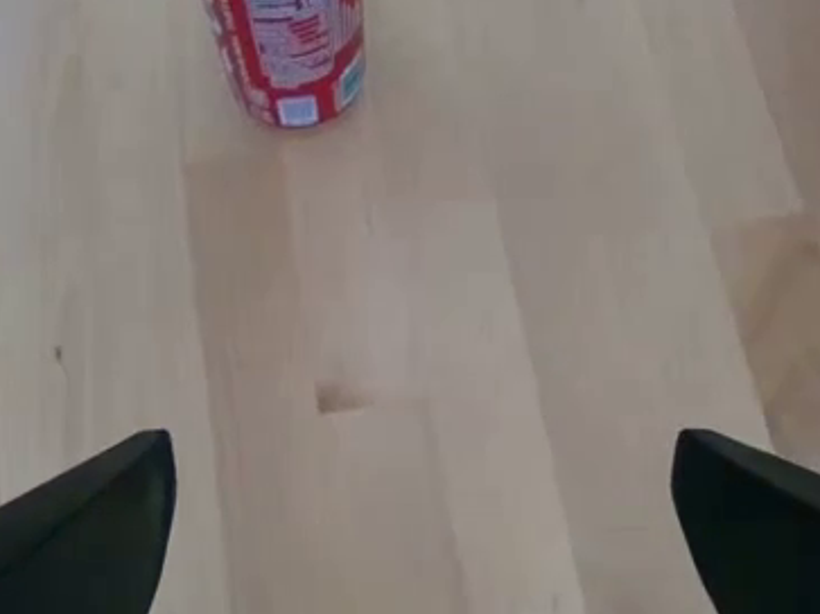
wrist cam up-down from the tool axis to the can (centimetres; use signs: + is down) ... -7.3
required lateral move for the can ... left
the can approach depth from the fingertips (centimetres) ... 21.2
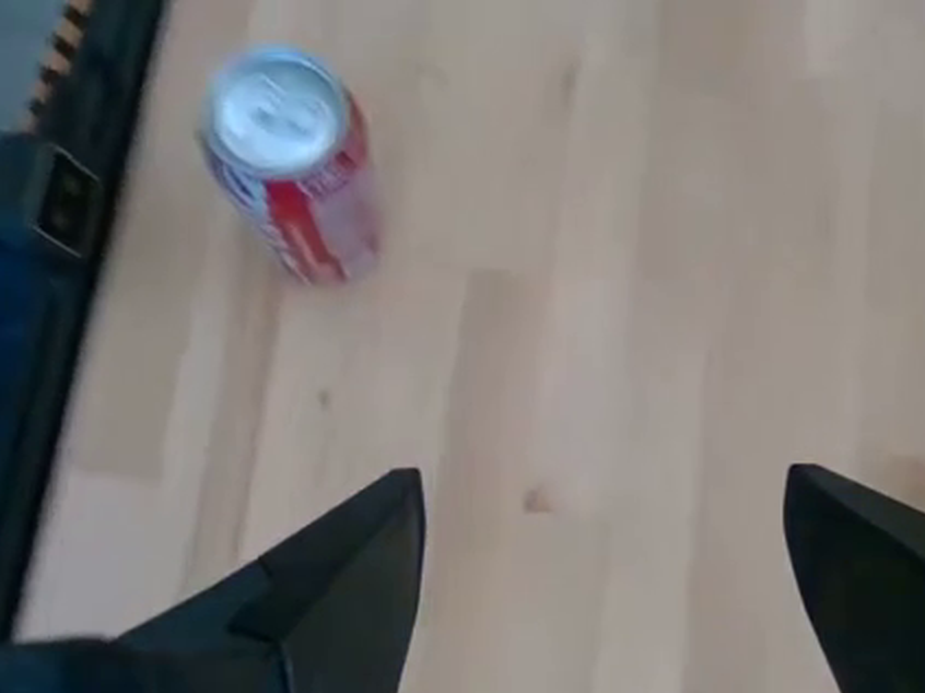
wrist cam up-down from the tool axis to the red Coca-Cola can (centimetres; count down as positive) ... -4.5
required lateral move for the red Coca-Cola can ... left
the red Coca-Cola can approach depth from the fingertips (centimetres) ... 19.0
